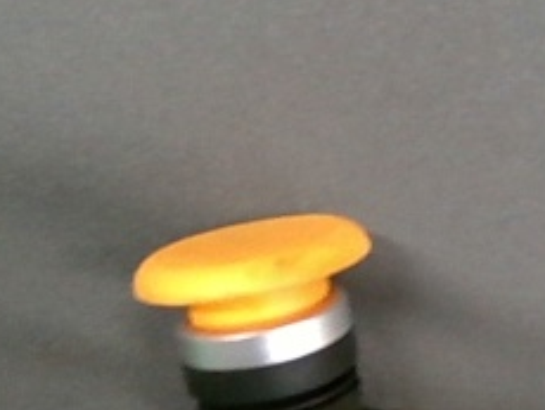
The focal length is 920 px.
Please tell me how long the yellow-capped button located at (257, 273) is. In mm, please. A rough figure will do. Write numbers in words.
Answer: thirty-eight millimetres
